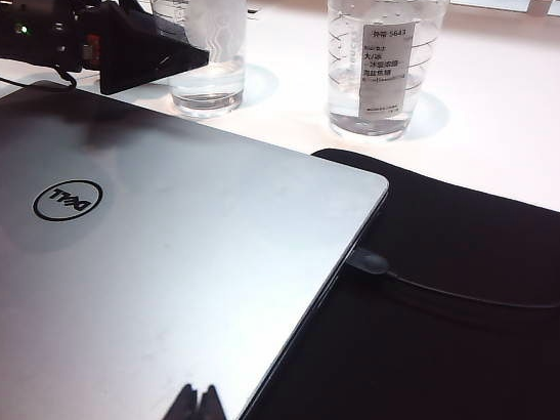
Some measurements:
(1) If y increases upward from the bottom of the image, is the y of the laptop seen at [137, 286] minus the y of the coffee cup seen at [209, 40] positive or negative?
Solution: negative
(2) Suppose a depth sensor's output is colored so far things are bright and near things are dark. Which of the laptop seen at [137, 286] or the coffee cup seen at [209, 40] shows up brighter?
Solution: the coffee cup
